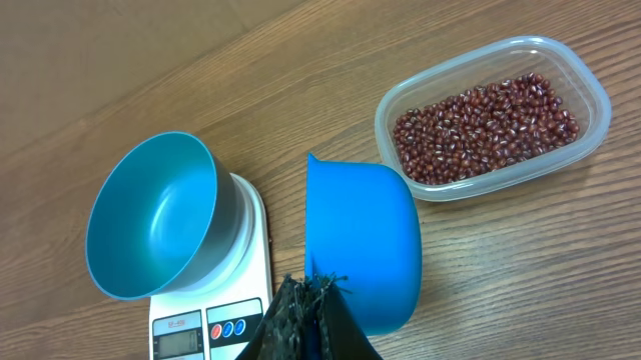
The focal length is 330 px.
The width of the bright blue bowl @ [158, 244] is 16.5 centimetres.
The estimated distance from the blue scoop @ [382, 279] to the bright blue bowl @ [158, 244] is 34.4 centimetres.
Looking through the camera, the bright blue bowl @ [158, 244] is about 37.4 centimetres away.
Between the blue scoop @ [382, 279] and the white scale, the more distant from the lens is the white scale.
